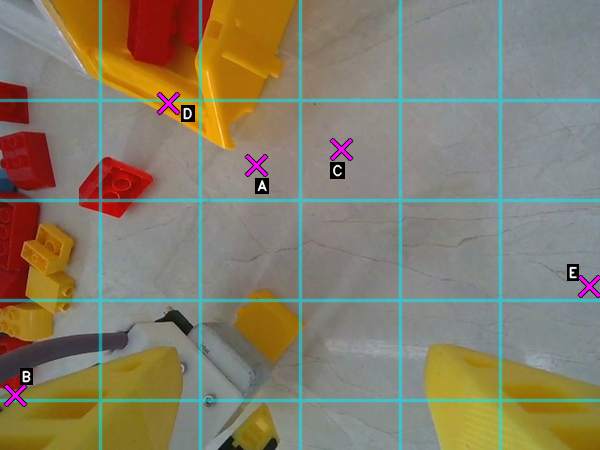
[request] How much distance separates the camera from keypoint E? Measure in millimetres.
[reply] 195
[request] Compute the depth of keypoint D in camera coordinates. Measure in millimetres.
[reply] 226
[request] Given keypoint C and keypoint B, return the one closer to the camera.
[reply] keypoint B
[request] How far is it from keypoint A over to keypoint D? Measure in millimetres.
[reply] 67
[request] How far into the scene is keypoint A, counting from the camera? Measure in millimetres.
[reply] 253
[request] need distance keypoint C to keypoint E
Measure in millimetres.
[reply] 155
